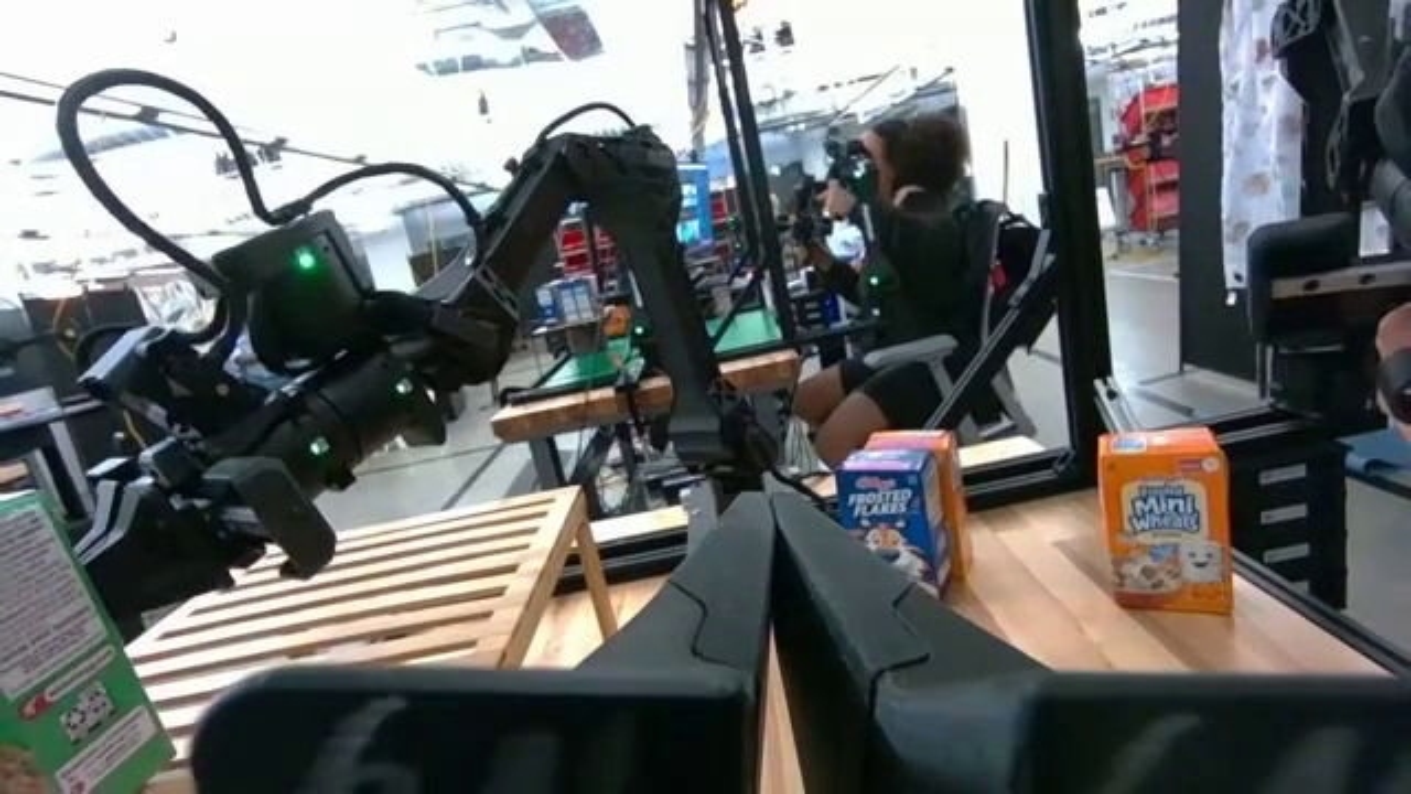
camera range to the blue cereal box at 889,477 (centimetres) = 56.8
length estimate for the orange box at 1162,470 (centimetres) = 13.1
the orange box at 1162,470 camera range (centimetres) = 49.5
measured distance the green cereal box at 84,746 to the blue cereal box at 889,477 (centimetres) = 48.8
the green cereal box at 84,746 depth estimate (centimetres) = 26.0
